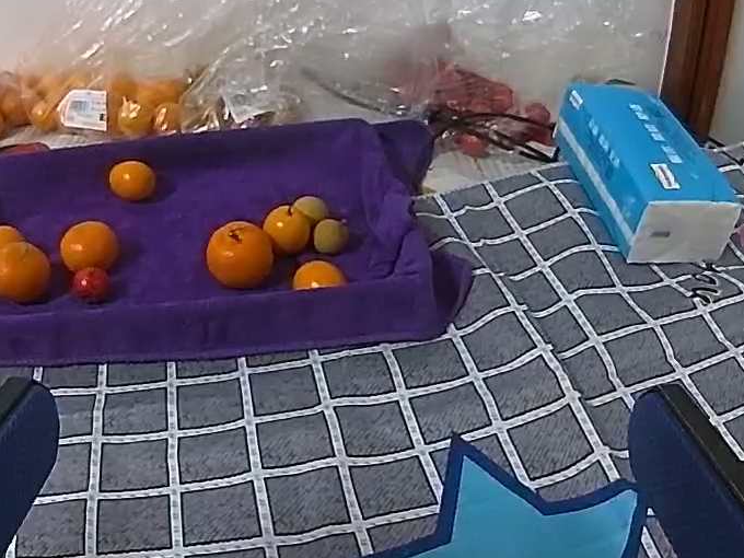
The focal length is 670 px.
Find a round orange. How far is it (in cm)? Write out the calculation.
Pixel: (236, 255)
Edge pixels: (206, 254), (274, 254)
Size in the image = 274 − 206 = 68 px
Actual size ≈ 4.3 cm
Distance from the camera = focal length × actual size / size in the image = 670 × 4.3 / 68 = 42.4 cm
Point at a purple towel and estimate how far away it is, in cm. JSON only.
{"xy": [170, 309], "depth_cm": 36.8}
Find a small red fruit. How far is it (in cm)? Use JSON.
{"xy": [91, 285], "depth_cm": 41.1}
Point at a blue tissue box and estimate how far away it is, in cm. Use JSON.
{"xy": [650, 181], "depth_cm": 41.8}
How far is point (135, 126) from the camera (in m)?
0.59
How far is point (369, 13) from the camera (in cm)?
52.7
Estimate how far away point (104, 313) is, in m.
0.36
